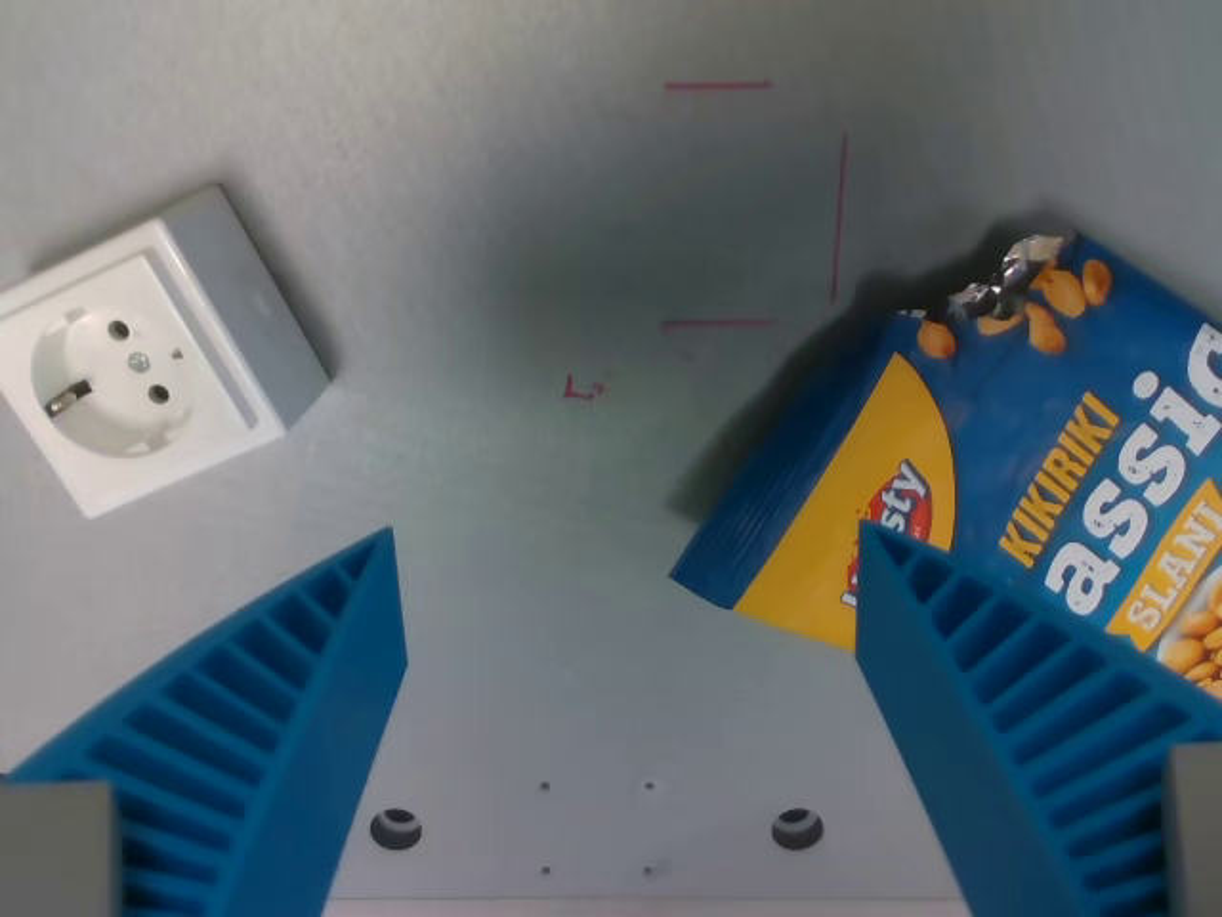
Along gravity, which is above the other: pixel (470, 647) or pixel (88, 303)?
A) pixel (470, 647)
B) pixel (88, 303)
B
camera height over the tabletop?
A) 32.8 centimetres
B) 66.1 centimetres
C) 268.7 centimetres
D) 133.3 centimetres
A
